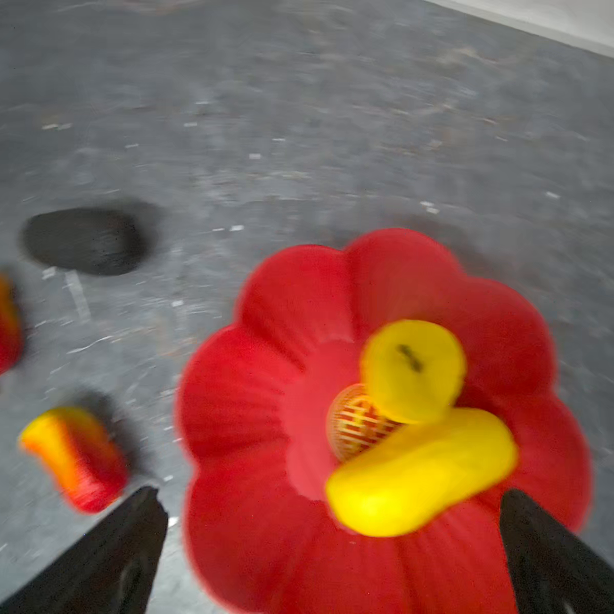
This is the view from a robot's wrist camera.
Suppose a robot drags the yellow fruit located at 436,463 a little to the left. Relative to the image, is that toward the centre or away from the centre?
toward the centre
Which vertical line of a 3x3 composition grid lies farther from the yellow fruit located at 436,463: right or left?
left
